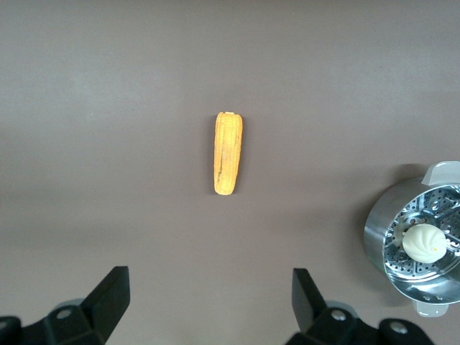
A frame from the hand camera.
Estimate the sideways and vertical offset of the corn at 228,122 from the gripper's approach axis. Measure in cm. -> Move 0.9 centimetres to the right and 11.1 centimetres up.
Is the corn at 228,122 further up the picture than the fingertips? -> Yes.
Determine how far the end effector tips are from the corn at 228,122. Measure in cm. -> 36.6 centimetres in a straight line.
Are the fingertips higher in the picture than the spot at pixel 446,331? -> Yes.
